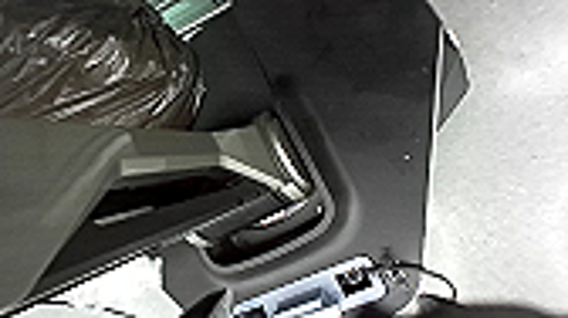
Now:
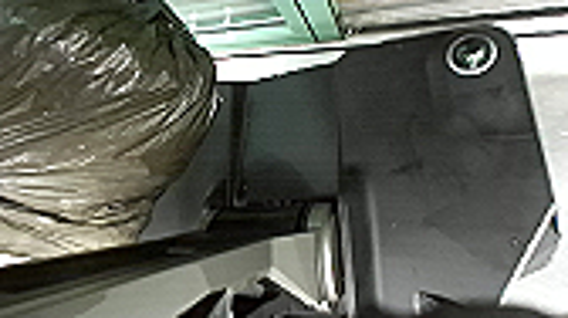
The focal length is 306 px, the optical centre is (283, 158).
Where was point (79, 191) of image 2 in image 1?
hidden
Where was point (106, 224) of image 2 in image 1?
hidden
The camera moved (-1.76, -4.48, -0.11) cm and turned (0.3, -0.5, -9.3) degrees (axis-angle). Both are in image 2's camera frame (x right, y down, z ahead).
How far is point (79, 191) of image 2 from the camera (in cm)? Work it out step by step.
Match in image 1: hidden, so can't triangulate
Depth ≈ 26.7 cm
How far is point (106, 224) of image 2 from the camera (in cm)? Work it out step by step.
Match in image 1: hidden, so can't triangulate
Depth ≈ 30.2 cm
